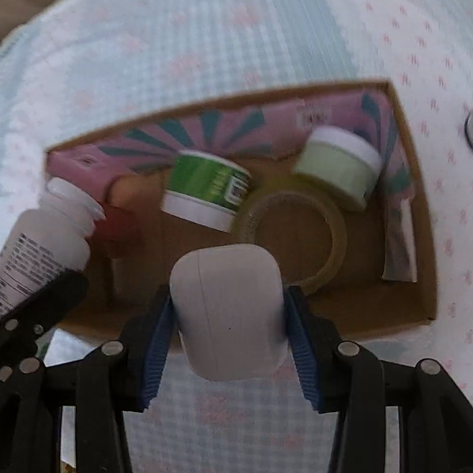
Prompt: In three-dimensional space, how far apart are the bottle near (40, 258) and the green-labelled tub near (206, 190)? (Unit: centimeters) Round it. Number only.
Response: 13

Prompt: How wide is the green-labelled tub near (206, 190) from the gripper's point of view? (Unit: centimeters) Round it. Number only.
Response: 6

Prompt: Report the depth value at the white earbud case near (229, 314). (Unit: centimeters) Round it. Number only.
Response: 10

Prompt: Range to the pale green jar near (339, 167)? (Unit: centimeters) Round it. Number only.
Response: 19

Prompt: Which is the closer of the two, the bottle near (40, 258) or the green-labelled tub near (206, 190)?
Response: bottle

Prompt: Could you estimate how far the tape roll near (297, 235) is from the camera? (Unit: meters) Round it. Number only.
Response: 0.25

